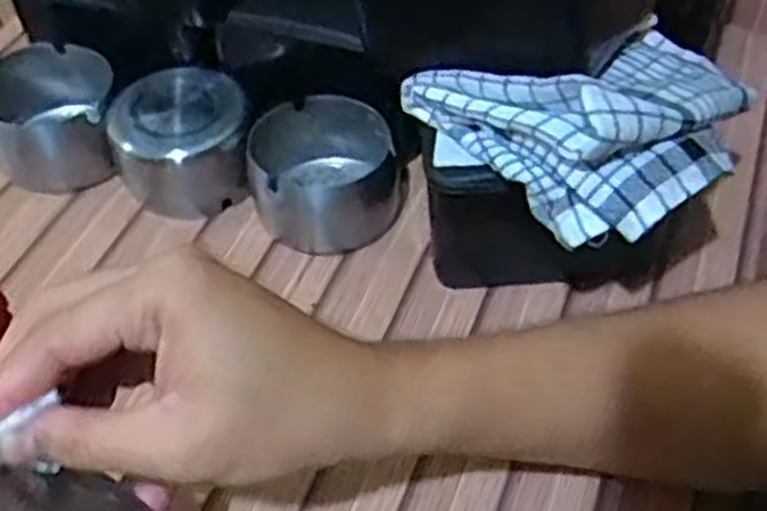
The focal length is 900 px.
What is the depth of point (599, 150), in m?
0.407
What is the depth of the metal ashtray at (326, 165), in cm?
52.3
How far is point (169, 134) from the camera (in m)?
0.498
